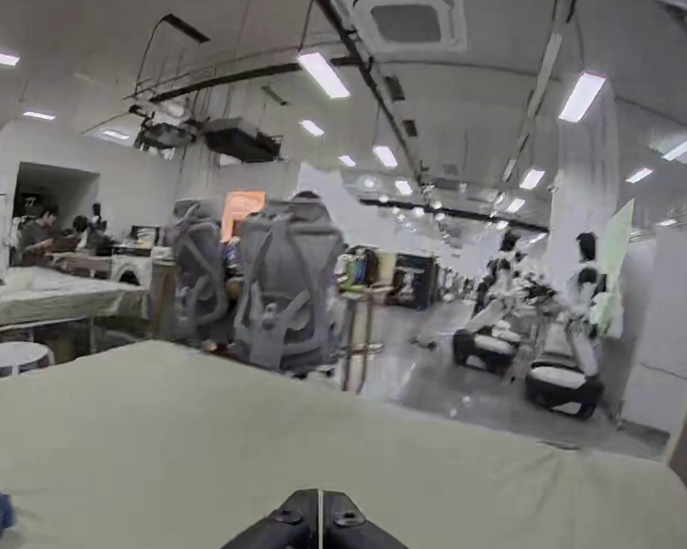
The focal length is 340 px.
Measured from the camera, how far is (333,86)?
440.6 cm

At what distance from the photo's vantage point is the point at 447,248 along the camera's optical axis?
7235 millimetres

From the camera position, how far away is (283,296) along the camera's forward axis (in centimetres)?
150.0

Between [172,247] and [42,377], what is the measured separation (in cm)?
121.6

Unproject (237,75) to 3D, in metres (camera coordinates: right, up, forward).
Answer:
(-1.624, 3.315, 4.864)

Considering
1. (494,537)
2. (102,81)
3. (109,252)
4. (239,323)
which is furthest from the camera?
(102,81)

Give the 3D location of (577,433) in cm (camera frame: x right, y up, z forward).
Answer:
(178.8, -108.5, 196.9)

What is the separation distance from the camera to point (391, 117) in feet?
19.49

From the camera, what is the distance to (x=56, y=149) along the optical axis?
4.67 metres

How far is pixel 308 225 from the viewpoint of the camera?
1.42 meters

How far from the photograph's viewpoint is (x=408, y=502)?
1.646ft

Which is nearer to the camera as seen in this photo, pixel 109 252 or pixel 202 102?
pixel 109 252

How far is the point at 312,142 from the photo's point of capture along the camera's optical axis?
732.5 centimetres

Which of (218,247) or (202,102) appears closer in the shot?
(218,247)

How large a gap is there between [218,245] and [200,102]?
652.3 cm

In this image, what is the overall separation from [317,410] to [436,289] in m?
6.62

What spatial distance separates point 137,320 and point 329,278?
4.632 ft

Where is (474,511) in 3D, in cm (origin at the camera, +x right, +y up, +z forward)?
(25.1, -41.8, 48.8)

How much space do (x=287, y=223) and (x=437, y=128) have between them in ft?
21.41

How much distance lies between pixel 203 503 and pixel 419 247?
24.065 ft

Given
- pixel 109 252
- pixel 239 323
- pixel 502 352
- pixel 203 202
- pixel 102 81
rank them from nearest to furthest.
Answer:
pixel 239 323 → pixel 203 202 → pixel 109 252 → pixel 502 352 → pixel 102 81

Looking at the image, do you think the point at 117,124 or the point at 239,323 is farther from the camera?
the point at 117,124

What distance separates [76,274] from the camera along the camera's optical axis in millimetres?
2523
